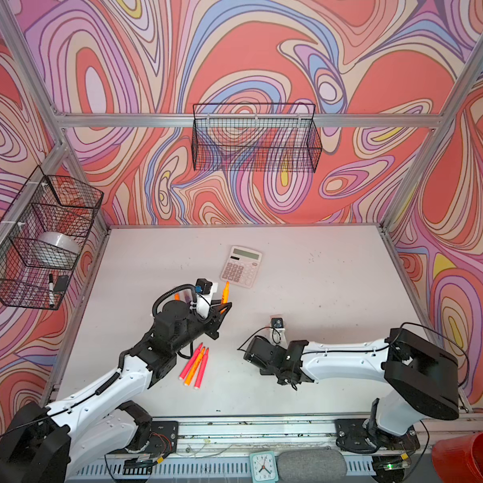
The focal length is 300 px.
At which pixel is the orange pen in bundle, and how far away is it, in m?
(199, 357), 0.869 m
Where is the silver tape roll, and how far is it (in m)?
(53, 250), 0.709 m
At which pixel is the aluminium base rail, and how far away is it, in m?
(220, 449), 0.735 m
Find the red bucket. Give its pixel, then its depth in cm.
(451, 457), 71.3 cm
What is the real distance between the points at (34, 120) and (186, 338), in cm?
75.9
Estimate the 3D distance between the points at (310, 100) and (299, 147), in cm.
16.2
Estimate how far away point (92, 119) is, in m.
0.912
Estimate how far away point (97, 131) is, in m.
0.963
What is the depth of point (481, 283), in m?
0.795
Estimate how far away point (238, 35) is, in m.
0.791
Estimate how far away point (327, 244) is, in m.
1.184
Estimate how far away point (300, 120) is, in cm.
91.0
